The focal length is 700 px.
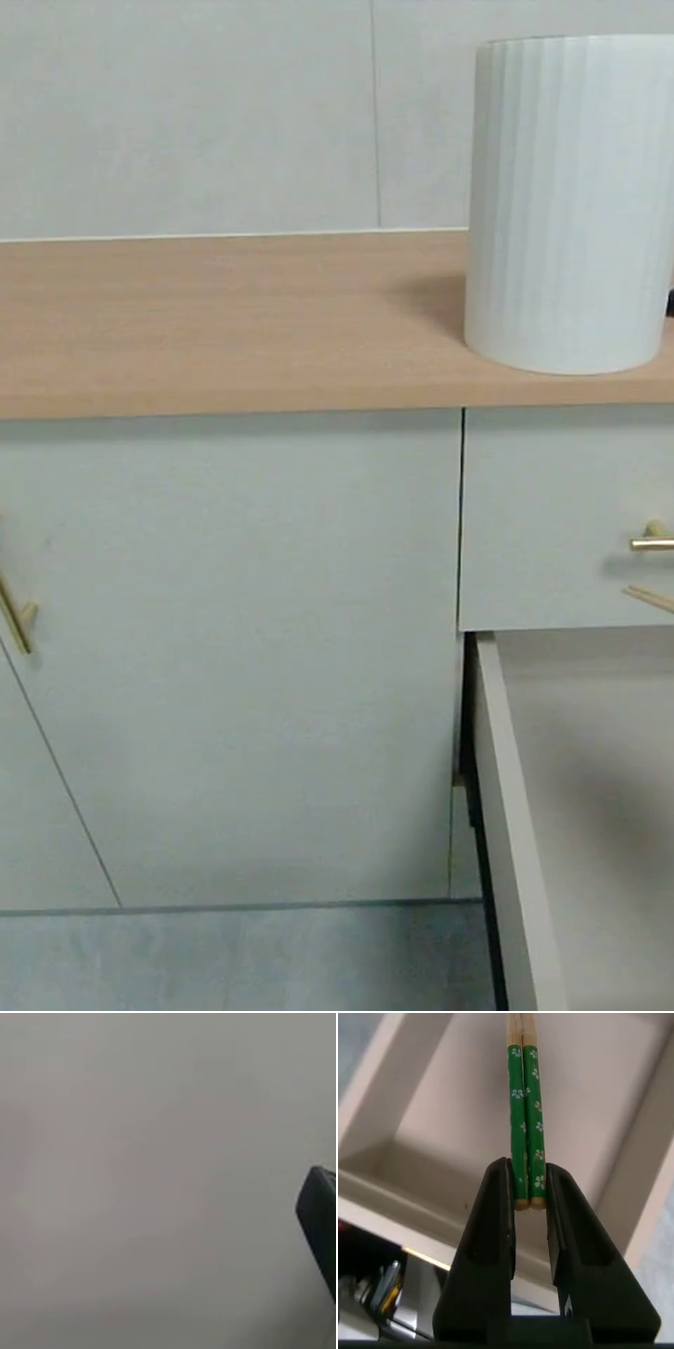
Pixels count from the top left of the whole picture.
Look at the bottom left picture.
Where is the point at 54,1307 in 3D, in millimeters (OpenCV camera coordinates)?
(-120, 134, 734)

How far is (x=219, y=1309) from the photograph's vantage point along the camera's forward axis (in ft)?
2.581

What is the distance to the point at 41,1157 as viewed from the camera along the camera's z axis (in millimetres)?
605

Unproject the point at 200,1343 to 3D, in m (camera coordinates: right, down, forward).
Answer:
(0.033, 0.186, 0.820)

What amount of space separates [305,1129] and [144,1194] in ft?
0.482

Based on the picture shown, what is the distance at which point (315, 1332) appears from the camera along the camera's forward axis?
84.0 centimetres

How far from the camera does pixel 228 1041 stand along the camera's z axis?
1.893 ft

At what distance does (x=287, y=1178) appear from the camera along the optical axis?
2.242 ft

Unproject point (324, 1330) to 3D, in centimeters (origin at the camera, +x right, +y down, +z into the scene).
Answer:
(16.9, 17.0, 83.9)

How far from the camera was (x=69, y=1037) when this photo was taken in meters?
0.539

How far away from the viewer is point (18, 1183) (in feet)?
2.022

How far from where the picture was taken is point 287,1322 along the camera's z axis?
82.1cm

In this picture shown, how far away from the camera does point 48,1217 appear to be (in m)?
0.650
